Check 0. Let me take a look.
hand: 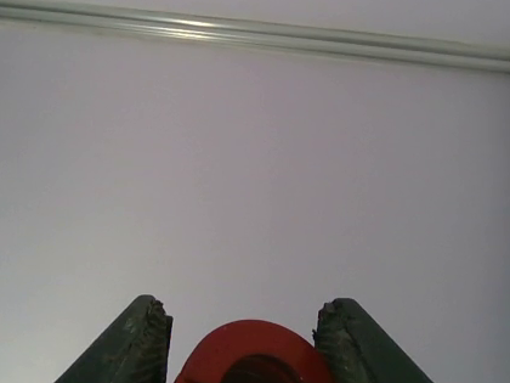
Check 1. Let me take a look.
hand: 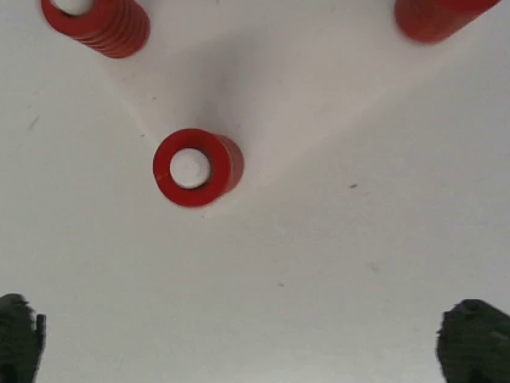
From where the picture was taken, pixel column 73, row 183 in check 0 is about 26.9 in away.
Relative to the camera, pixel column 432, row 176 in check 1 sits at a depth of 9.4 in.
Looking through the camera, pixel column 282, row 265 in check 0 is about 24.6 in away.
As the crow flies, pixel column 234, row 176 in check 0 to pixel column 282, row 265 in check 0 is 5.5 in.
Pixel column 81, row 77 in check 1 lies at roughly 9.5 in from the camera.
